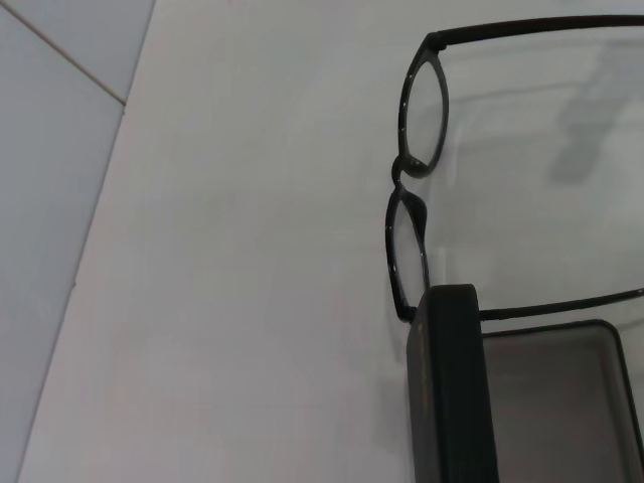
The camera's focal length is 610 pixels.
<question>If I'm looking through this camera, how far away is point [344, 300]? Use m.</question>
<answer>0.308 m</answer>
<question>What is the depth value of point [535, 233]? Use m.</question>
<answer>0.278 m</answer>
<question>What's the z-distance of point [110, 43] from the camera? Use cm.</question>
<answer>42.8 cm</answer>
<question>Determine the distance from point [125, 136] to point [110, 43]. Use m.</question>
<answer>0.065 m</answer>
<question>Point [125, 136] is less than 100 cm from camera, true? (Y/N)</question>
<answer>Y</answer>
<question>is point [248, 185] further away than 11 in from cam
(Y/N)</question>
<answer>Y</answer>
